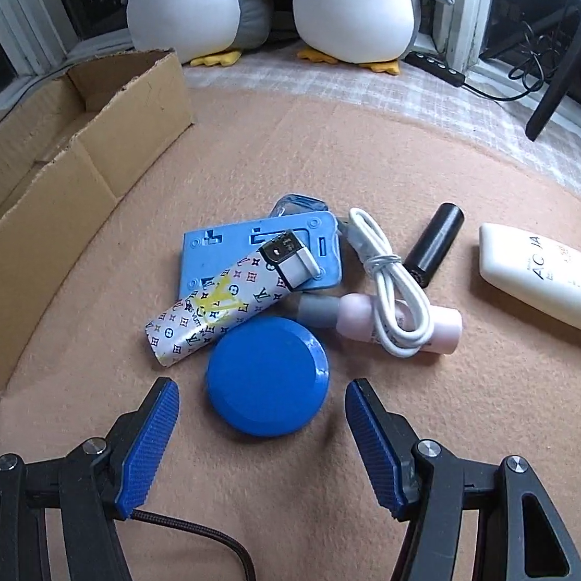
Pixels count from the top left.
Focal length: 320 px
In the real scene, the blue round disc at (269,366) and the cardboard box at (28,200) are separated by 14.1 cm, point to point.
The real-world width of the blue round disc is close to 4.9 cm.
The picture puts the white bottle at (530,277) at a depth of 11.8 cm.
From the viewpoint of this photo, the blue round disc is 12.5 cm away.
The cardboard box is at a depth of 12.4 cm.
